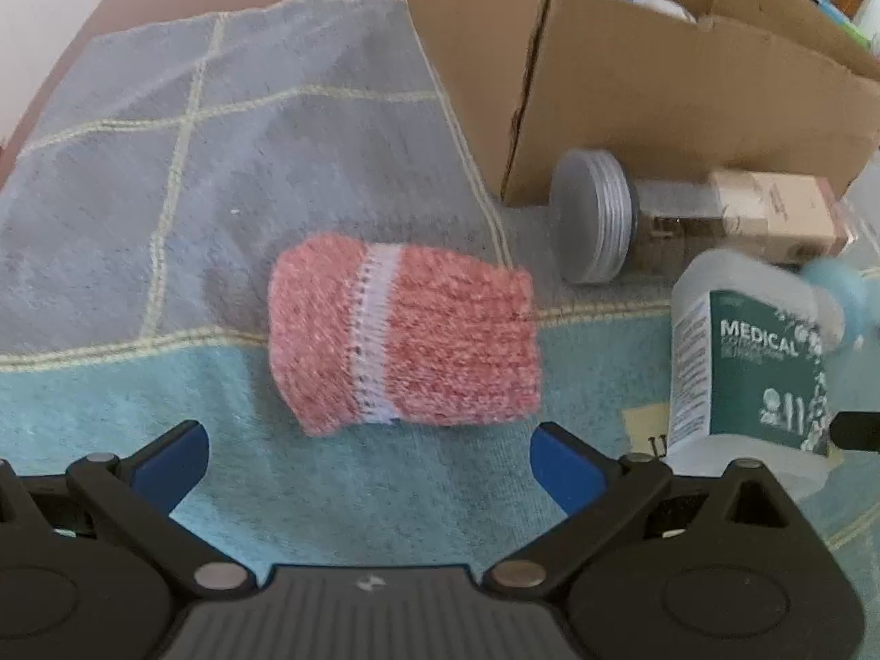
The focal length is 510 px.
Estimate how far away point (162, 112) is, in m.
0.263
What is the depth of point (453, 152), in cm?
23.8
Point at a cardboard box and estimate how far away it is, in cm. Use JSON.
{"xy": [544, 71], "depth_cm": 15.9}
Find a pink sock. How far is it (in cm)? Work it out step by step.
Pixel: (377, 332)
Endpoints: (270, 338), (532, 319)
Size in pixels = sqrt((532 - 270)^2 + (338 - 319)^2) = 263 px
Real size: about 7.8 cm
Distance from the camera = focal length * real size / size in pixels = 510 * 7.8 / 263 = 15.1 cm
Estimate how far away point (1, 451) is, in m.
0.152
